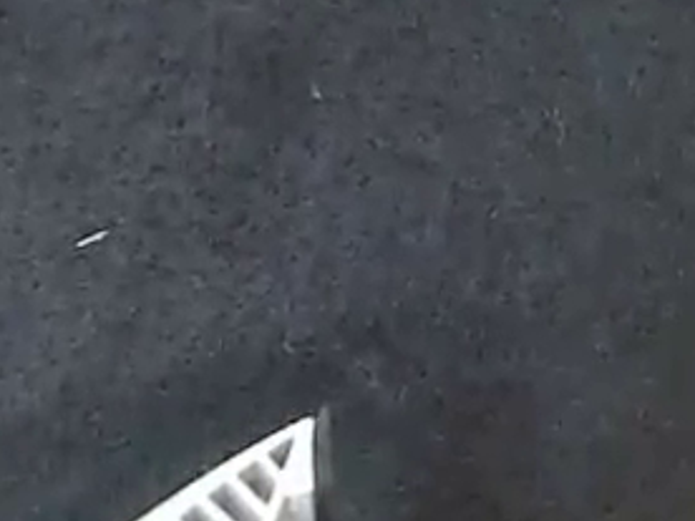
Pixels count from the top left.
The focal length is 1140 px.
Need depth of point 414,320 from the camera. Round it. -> 17 cm
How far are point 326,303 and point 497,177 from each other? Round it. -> 3 cm
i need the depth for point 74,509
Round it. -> 16 cm
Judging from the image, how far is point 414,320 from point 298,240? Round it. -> 2 cm
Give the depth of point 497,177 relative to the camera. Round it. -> 18 cm
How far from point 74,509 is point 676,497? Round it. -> 9 cm
